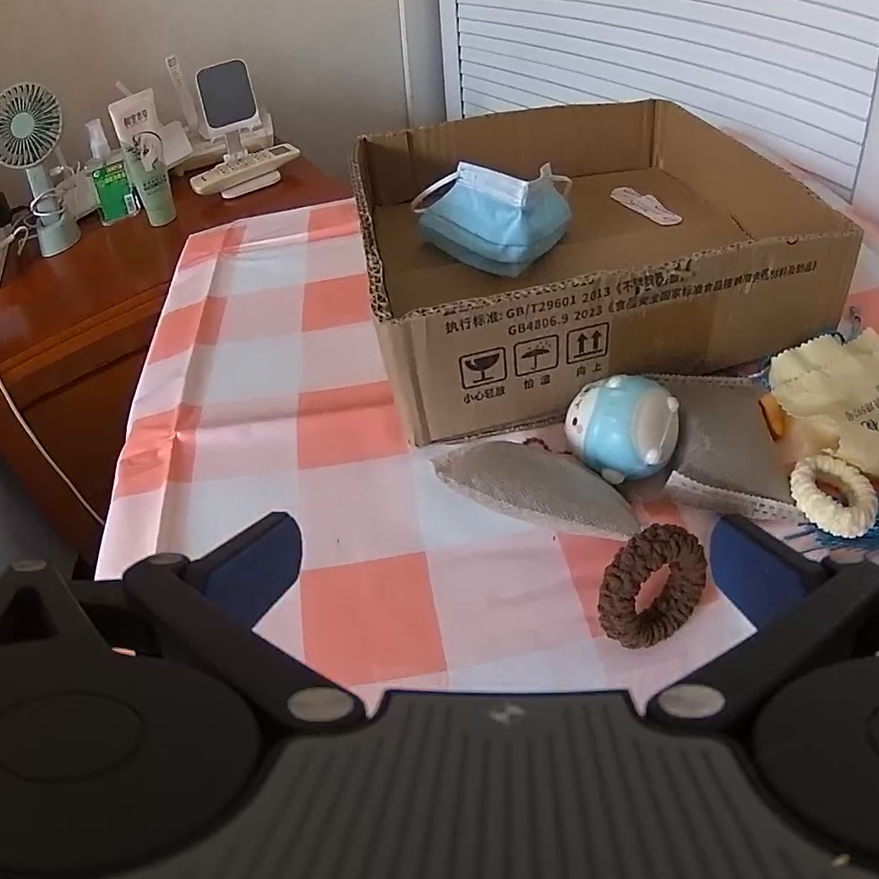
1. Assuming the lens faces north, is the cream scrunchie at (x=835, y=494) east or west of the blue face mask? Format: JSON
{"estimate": "east"}
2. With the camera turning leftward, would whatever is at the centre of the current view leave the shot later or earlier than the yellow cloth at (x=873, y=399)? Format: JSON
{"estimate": "later"}
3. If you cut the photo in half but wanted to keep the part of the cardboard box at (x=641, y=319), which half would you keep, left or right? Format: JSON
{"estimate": "right"}
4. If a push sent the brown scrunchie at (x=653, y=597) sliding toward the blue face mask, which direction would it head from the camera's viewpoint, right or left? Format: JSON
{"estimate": "left"}
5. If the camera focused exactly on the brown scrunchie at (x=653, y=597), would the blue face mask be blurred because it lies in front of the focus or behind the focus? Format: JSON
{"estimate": "behind the focus"}
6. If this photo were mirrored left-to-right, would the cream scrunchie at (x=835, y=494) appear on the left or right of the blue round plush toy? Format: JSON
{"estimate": "left"}
